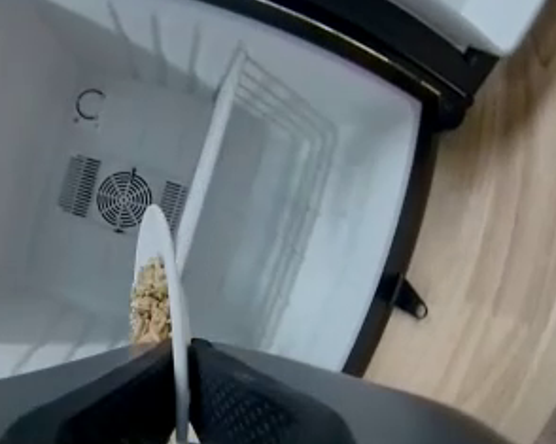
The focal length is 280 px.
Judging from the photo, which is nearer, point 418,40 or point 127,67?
point 418,40

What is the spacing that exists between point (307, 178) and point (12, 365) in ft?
1.44

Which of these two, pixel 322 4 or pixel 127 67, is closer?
pixel 322 4

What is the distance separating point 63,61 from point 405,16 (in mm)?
383

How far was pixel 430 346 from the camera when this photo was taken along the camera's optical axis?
0.26 meters

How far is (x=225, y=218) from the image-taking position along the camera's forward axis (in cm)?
42.8

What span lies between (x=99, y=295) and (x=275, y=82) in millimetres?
383

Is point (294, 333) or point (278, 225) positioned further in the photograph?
point (278, 225)

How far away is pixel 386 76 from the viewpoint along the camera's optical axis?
25.8cm

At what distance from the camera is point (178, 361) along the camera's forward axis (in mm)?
93

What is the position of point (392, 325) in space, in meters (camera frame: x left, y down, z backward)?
(-0.124, 0.108, -0.304)

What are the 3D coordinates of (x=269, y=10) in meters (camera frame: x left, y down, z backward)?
(-0.003, -0.173, -0.205)

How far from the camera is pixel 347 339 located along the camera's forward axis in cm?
28.2

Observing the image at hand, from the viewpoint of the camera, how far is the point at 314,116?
0.35 m

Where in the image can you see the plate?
(159,261)

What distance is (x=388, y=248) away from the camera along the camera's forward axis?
280 mm

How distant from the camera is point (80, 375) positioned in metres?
0.06

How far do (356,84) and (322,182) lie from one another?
0.516 feet
